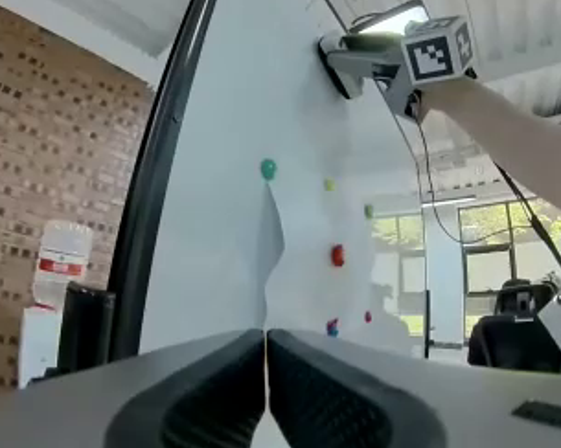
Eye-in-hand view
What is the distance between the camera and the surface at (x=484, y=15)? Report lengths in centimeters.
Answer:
147.5 cm
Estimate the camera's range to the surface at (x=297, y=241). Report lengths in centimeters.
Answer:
30.6 cm
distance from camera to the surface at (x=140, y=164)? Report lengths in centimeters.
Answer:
16.8 cm
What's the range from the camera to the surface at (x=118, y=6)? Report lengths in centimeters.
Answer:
156.5 cm
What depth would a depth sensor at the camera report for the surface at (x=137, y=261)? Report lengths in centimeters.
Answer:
16.1 cm
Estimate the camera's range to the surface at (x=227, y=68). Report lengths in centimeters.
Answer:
23.2 cm
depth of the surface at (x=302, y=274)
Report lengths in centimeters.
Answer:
31.1 cm
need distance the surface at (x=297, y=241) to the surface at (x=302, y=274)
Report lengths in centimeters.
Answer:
3.8 cm
